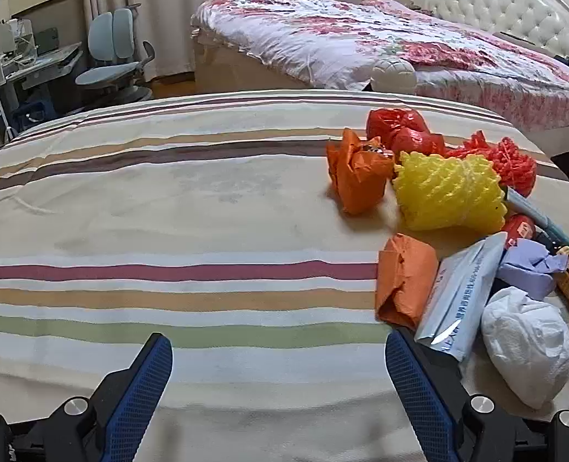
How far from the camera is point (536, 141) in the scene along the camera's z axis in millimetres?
1025

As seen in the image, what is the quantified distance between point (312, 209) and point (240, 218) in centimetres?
4.9

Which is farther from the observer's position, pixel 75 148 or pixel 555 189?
pixel 75 148

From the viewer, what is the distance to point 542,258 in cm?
14.7

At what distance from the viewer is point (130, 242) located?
7.86 inches

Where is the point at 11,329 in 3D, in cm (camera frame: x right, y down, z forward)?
(-16.1, 5.5, 14.3)

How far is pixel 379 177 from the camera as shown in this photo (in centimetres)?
20.0

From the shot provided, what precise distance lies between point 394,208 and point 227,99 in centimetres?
27.4

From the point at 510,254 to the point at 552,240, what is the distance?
0.216 feet

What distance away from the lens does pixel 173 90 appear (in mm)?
2368

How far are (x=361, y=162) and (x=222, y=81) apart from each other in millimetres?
1694

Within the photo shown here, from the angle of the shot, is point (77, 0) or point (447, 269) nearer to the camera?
point (447, 269)

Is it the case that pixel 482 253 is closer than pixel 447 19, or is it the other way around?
pixel 482 253

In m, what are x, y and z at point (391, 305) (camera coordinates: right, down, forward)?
(0.052, 0.035, 0.154)

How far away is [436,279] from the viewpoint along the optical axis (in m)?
0.16

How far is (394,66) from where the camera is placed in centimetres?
55.4

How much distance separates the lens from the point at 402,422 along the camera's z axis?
117 mm
